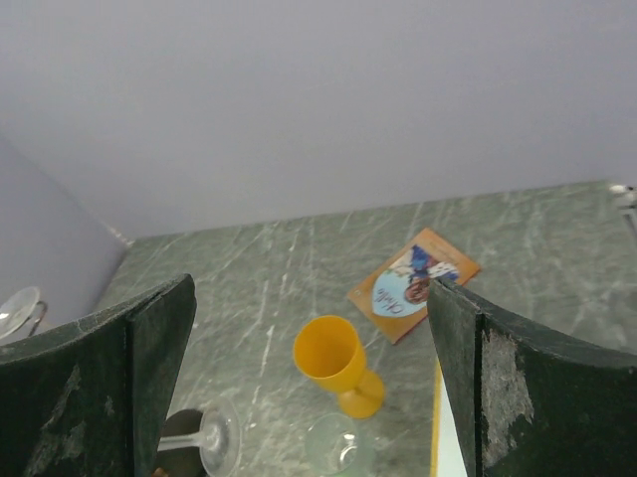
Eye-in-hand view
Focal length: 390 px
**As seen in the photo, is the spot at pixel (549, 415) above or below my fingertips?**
below

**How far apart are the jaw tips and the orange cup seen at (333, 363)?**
approximately 42.4 cm

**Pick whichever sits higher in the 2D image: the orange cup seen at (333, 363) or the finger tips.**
the finger tips

